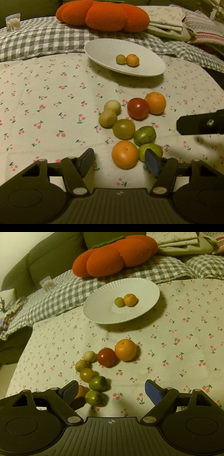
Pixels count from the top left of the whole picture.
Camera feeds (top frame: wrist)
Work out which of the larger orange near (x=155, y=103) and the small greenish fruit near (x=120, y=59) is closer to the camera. the larger orange
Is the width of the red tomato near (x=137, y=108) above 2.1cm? yes
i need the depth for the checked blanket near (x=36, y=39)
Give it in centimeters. 28.9cm
